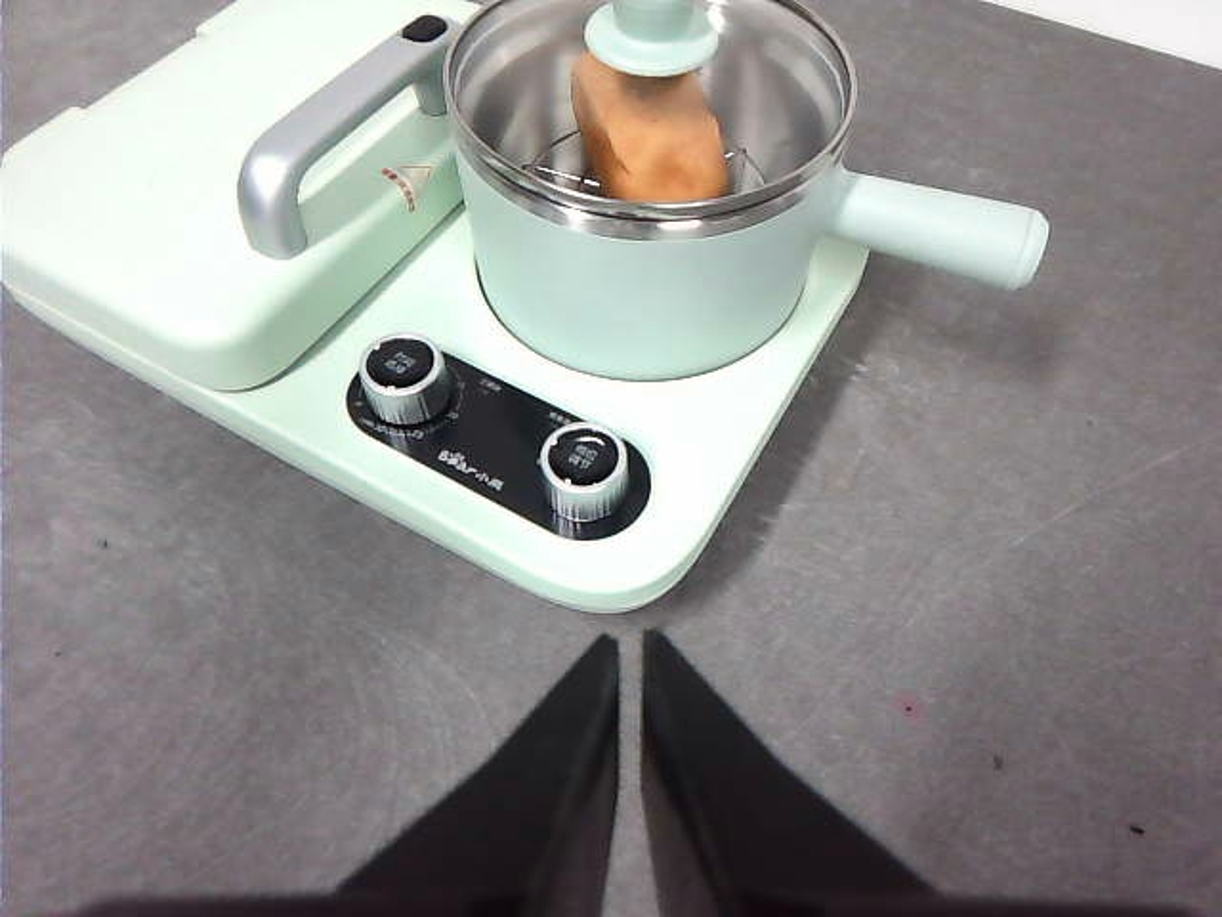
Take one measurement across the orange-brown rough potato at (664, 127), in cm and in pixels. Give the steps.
Real span: about 5.8 cm
Opposite edges: (579, 127), (718, 127)
Apparent span = 718 - 579 = 139 px
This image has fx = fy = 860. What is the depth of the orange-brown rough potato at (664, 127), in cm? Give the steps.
Depth = focal length * real span / apparent span = 860 * 5.8 / 139 = 35.9 cm
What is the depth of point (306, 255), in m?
0.353
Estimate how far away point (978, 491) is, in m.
0.402
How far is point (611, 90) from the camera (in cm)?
33.5
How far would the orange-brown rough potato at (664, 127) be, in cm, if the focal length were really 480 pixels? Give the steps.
Depth = focal length * real span / apparent span = 480 * 5.8 / 139 = 20.0 cm
